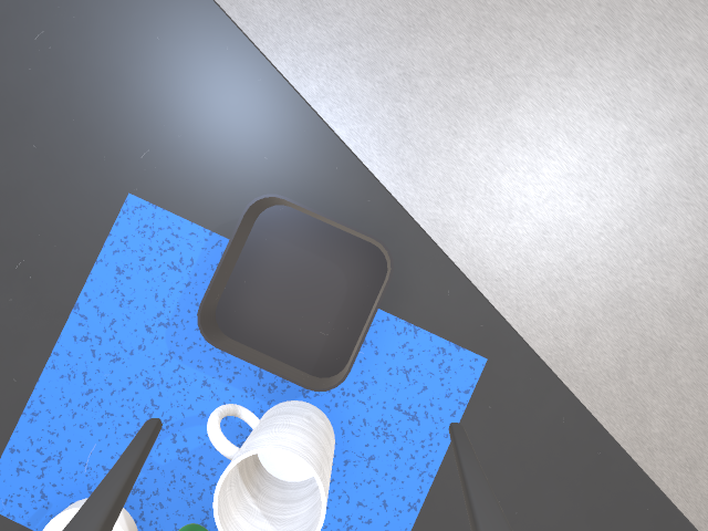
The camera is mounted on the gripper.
fingertip offset to the mug seen at <274, 477> (centimetres):
left: 6.3, down: 26.6, forward: 14.6
the tray seen at <295, 292> side-to-side offset from the fingertips (centimetres):
left: 4.4
hand lateral shift for point <186, 410> (centimetres):
left: 15.3
Wrist-cam up/down from the gripper axis toward point <343, 511>:
down
viewer distance to the tray seen at <295, 292> (centimetres):
39.4
sensor-to-point <343, 511> distance (centimetres):
38.9
point <426, 386> left-right relation to gripper:
right
